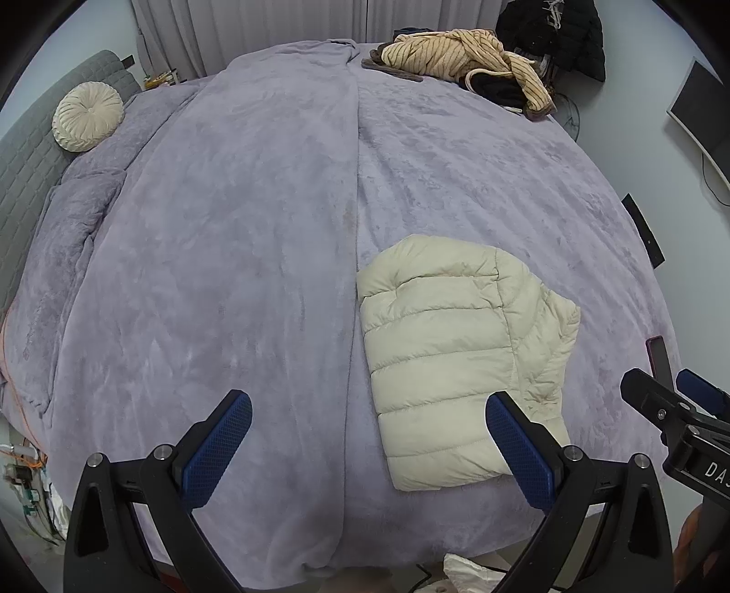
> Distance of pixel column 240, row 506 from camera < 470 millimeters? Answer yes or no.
Yes
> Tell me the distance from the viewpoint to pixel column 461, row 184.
490 millimeters
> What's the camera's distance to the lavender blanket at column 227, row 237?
415 millimeters
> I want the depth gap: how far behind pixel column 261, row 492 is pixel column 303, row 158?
218 millimeters
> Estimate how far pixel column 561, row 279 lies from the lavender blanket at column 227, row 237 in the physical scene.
586 millimeters
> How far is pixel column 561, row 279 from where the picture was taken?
419 millimeters
